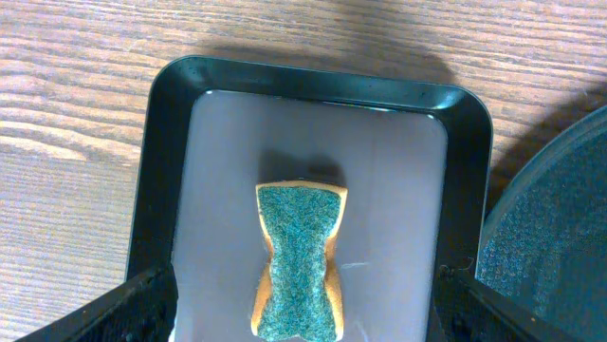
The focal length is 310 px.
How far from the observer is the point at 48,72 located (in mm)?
212

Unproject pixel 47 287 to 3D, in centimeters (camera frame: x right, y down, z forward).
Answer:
(-17.6, 7.9, 20.8)

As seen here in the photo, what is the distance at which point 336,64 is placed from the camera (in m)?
0.208

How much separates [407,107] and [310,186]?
0.085 m

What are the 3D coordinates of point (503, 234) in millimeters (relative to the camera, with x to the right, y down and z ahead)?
(128, 41, 199)

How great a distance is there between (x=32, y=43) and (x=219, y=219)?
0.181 m

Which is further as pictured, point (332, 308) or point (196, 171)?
point (196, 171)

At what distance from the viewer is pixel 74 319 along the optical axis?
0.060 metres

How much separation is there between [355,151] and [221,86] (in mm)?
98

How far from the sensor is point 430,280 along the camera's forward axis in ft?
0.656

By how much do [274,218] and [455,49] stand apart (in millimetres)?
164

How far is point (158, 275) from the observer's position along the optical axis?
8.6 cm

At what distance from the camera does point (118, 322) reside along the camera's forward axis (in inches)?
2.67

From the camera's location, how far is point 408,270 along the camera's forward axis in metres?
0.201

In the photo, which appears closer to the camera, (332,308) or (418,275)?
(332,308)

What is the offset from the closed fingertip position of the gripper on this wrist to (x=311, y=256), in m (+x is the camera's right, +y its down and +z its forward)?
(0.004, 0.013, 0.074)

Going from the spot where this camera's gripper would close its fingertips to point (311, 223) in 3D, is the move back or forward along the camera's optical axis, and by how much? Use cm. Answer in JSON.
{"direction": "forward", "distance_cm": 7.6}

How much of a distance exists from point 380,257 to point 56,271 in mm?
220

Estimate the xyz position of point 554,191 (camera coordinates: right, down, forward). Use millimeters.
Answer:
(161, 13, 198)

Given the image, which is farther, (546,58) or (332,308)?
(546,58)

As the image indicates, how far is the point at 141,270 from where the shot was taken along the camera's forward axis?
176mm

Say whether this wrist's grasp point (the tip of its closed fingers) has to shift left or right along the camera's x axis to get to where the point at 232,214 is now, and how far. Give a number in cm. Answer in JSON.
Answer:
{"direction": "left", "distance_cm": 4.8}

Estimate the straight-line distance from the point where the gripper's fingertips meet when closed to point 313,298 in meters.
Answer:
0.082

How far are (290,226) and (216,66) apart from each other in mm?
102

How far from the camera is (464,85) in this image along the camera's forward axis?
20.6cm
